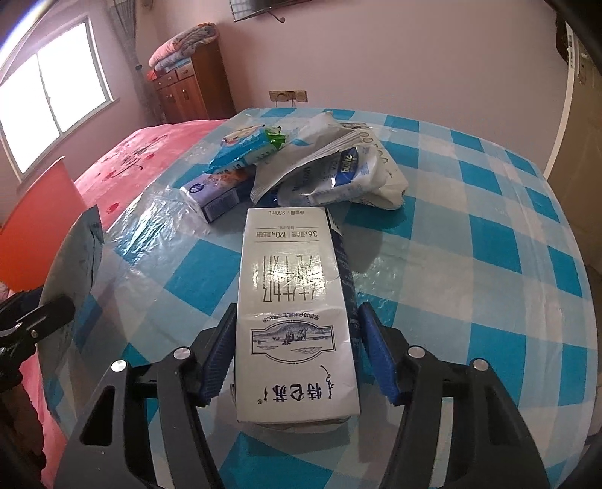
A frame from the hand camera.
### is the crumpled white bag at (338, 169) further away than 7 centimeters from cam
yes

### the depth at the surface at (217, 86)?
approx. 154.9 centimeters

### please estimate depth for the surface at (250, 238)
approx. 14.0 centimeters

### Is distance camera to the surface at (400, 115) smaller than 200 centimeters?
yes

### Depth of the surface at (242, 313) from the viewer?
approx. 10.6 centimeters

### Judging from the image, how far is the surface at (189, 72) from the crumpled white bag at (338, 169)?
approx. 207.6 centimeters

